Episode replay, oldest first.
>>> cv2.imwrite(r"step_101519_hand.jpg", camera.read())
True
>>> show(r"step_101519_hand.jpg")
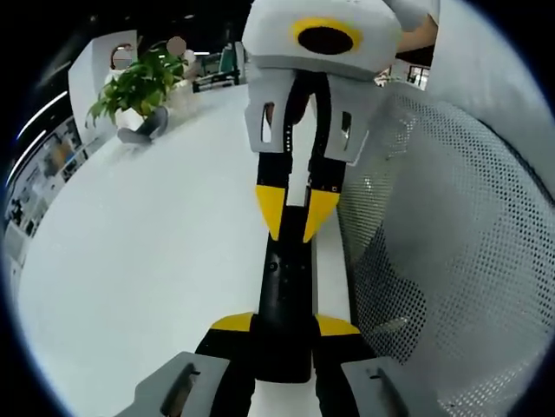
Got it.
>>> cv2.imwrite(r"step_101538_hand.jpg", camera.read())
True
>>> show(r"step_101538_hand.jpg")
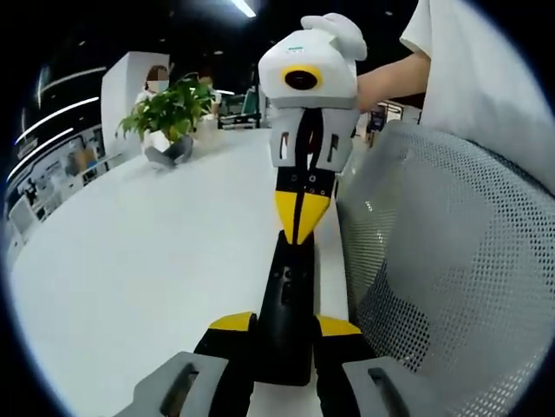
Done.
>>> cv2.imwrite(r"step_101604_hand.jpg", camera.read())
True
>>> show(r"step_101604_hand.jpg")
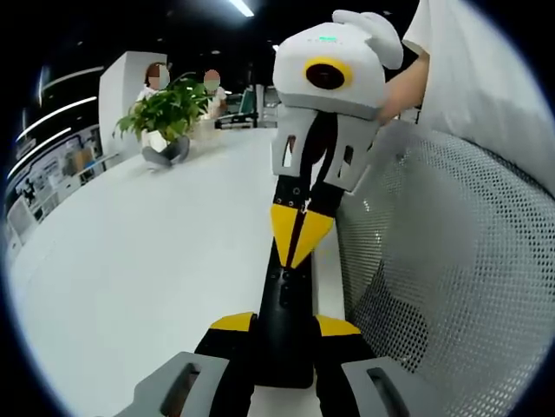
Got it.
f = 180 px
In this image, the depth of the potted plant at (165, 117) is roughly 42 centimetres.
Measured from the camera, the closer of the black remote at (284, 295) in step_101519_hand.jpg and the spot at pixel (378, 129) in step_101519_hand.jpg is the black remote at (284, 295) in step_101519_hand.jpg.
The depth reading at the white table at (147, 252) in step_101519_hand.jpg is 16 centimetres.
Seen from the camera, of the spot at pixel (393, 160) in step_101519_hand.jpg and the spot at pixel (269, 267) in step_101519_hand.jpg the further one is the spot at pixel (393, 160) in step_101519_hand.jpg.
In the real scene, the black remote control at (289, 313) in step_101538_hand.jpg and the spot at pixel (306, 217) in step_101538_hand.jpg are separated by 8 centimetres, point to point.
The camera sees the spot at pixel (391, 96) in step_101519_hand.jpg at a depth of 16 centimetres.
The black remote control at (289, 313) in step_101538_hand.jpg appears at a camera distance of 11 centimetres.
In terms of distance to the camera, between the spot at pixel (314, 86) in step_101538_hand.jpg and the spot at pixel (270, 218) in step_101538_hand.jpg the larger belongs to the spot at pixel (270, 218) in step_101538_hand.jpg.
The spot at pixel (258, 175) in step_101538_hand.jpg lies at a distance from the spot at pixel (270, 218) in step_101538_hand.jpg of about 17 centimetres.
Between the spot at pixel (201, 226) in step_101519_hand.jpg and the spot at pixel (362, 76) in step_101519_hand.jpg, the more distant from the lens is the spot at pixel (201, 226) in step_101519_hand.jpg.
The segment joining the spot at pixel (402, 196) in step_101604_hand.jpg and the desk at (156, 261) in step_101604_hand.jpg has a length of 28 centimetres.
